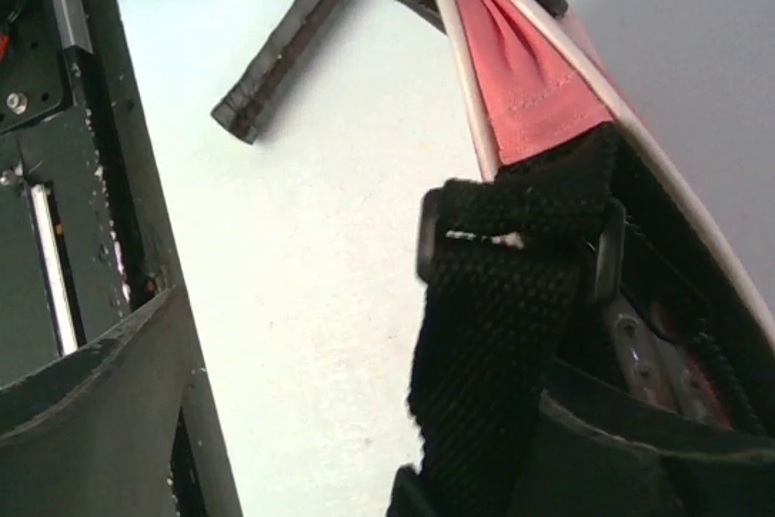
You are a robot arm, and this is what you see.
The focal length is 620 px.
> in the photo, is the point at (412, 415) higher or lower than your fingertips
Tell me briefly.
In the photo, the point at (412, 415) appears lower than the fingertips.
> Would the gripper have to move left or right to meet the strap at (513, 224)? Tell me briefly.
Right, that's it.
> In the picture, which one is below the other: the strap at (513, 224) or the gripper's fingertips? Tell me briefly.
The gripper's fingertips appear below the strap at (513, 224) in the picture.
